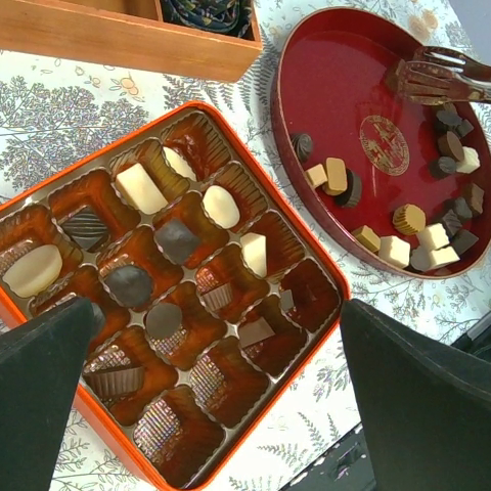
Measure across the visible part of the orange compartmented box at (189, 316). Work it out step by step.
Real span ≈ 18.2 cm
Edge pixels: (72, 166), (265, 413)
Span in pixels = √((265 - 72)² + (413 - 166)²) = 313 px
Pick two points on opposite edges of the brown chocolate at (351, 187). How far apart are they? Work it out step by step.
Real span ≈ 3.1 cm
Edge pixels: (344, 206), (357, 175)
Span in pixels = √((357 - 344)² + (206 - 175)²) = 34 px
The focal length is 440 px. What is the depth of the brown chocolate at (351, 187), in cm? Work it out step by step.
Depth = focal length × real span / span in pixels = 440 × 3.1 / 34 = 40.1 cm
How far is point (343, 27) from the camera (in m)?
0.479
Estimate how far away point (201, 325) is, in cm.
28.7
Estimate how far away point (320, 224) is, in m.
0.391
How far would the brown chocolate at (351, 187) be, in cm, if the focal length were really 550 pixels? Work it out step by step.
Depth = focal length × real span / span in pixels = 550 × 3.1 / 34 = 50.1 cm
